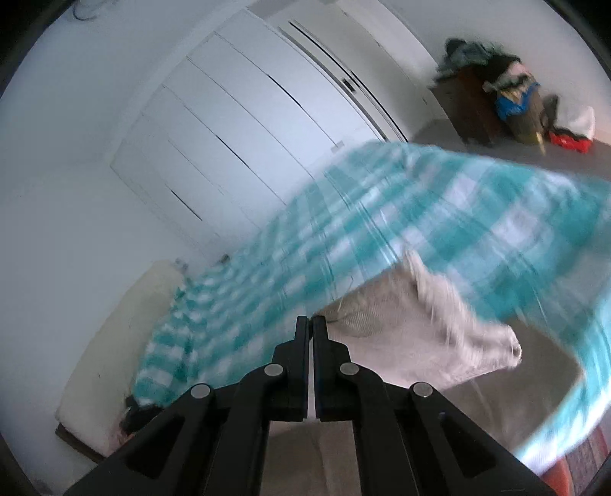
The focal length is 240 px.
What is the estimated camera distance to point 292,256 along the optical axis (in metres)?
0.931

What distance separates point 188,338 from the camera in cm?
109.6

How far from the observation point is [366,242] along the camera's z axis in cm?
61.0

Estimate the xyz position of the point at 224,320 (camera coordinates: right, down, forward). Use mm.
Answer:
(-392, 270, 1013)

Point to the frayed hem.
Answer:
(439,305)

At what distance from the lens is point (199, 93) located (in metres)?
1.713

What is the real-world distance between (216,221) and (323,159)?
1.292 m

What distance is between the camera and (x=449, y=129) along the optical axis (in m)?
1.764

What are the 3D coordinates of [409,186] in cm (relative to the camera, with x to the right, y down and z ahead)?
(29.3, -22.2, 61.7)

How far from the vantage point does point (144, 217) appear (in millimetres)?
2162

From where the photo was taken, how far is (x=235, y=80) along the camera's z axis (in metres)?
1.691

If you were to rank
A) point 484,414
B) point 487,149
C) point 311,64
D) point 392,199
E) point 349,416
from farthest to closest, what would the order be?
point 311,64 → point 487,149 → point 392,199 → point 484,414 → point 349,416

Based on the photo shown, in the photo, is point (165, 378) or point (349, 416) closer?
point (349, 416)

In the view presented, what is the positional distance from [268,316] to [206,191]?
1.983 metres

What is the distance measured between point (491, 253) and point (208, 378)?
3.001ft

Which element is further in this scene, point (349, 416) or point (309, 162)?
point (309, 162)

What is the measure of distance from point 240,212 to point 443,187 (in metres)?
2.173

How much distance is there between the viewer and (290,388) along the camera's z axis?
0.234 ft
